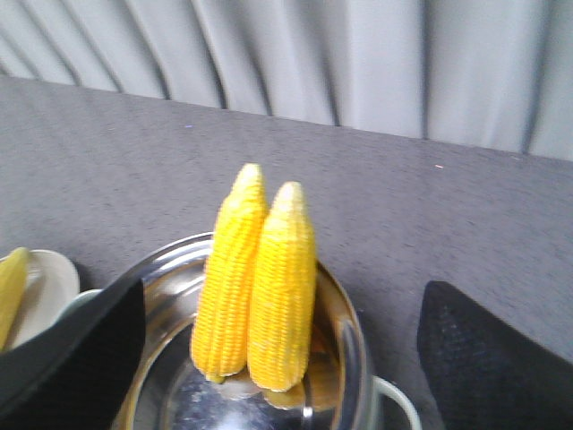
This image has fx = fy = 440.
(1) Along the gripper's pointing direction, would the corn at (285, 269) lie beyond a 0.07 metres advance? Return a boolean.
Solution: true
